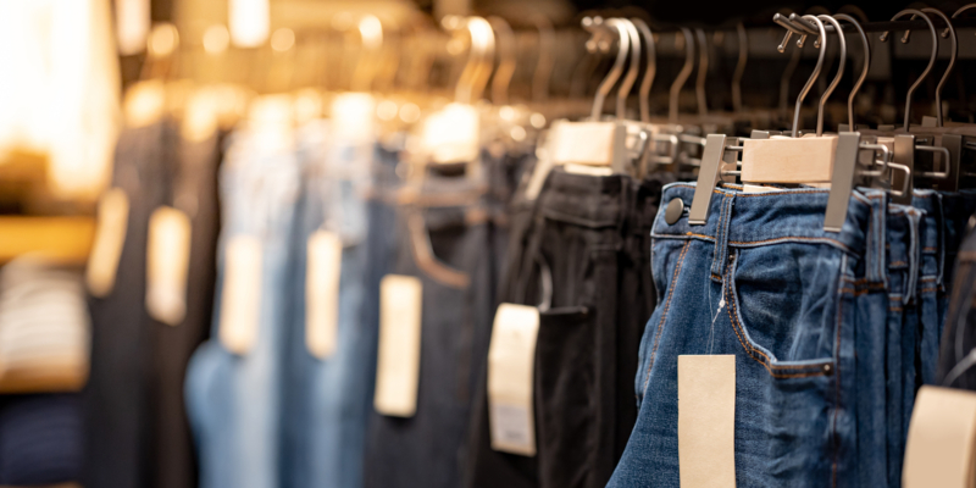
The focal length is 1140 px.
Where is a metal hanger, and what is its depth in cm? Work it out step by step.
Location: (930, 59)
Opposite edges: (907, 129), (918, 10)
Size in pixels = sqrt((918 - 907)^2 + (129 - 10)^2) = 120 px
Physical size: about 8.3 cm
Depth = focal length * physical size / size in pixels = 1140 * 8.3 / 120 = 78.8 cm
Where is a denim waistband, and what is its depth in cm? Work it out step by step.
Location: (770, 217)
Opposite edges: (658, 212), (882, 225)
Size in pixels = sqrt((882 - 658)^2 + (225 - 212)^2) = 224 px
Physical size: about 14.6 cm
Depth = focal length * physical size / size in pixels = 1140 * 14.6 / 224 = 74.3 cm
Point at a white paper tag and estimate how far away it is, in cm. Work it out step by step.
Location: (513, 378)
Opposite edges: (511, 452), (514, 305)
Size in pixels = sqrt((514 - 511)^2 + (452 - 305)^2) = 147 px
Physical size: about 12.7 cm
Depth = focal length * physical size / size in pixels = 1140 * 12.7 / 147 = 98.5 cm
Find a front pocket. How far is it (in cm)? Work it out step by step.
Location: (785, 304)
Opposite edges: (771, 245), (800, 372)
Size in pixels = sqrt((800 - 771)^2 + (372 - 245)^2) = 130 px
Physical size: about 8.4 cm
Depth = focal length * physical size / size in pixels = 1140 * 8.4 / 130 = 73.7 cm
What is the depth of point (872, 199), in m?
0.704
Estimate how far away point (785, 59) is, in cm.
95.8
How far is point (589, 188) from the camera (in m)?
0.925
